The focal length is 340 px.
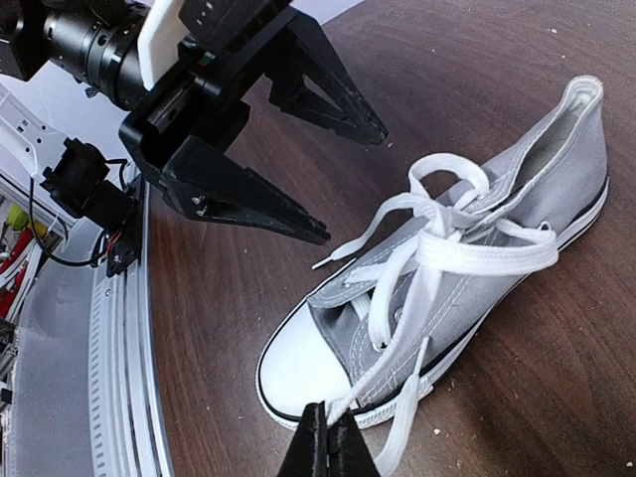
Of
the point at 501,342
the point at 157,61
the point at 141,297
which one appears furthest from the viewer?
the point at 141,297

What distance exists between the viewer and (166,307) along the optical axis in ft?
1.014

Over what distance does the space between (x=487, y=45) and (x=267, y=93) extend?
0.297 metres

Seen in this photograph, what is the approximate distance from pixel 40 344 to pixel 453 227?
67.6cm

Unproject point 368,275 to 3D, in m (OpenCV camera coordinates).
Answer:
(0.022, 0.019, 0.161)

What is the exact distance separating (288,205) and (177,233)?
0.895 ft

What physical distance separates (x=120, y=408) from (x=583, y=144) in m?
0.422

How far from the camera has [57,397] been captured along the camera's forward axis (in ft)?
1.085

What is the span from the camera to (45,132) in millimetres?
305

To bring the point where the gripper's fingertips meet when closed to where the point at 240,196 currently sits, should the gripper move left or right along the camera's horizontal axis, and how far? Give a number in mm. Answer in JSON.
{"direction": "left", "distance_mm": 35}

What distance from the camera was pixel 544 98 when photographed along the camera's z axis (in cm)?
22.3

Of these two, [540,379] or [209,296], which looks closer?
[540,379]

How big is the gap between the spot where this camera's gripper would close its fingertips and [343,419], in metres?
0.015

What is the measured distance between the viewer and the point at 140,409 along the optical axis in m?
0.254

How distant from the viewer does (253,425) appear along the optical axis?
0.660 feet

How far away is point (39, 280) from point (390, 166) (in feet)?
2.699

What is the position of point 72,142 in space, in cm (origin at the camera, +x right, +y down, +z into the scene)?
(-32.0, -11.9, 33.6)

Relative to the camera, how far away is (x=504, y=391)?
0.146 meters

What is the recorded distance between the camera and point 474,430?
142 millimetres

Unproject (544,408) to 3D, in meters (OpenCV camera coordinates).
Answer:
(0.112, 0.088, 0.130)

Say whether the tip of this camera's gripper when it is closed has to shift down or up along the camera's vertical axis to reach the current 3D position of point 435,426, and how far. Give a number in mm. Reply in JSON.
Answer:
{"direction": "down", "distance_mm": 47}

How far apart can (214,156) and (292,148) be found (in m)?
0.221

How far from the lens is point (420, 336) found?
0.468 feet

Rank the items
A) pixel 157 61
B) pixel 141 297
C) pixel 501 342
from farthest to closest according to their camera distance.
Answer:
pixel 141 297 → pixel 501 342 → pixel 157 61

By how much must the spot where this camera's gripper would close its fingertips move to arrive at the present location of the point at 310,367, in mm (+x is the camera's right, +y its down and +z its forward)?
(-8, 11, 69)

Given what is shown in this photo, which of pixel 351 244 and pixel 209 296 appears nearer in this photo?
pixel 351 244

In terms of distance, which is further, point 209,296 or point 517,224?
point 209,296
